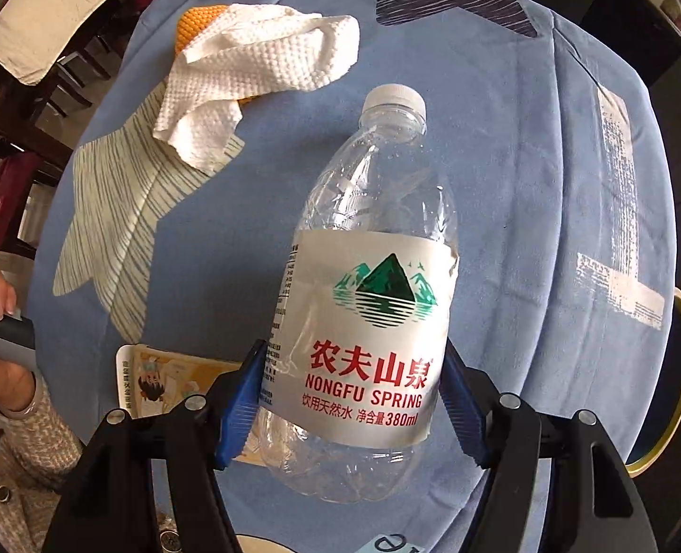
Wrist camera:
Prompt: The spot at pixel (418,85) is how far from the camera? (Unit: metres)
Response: ~0.159 metres

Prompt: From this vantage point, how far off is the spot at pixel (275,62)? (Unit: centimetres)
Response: ~12.1 centimetres

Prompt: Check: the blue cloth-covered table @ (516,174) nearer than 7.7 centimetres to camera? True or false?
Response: False

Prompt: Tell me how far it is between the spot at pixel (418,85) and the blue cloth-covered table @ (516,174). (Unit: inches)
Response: ~3.4 inches

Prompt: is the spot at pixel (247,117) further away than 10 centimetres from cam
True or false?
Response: True

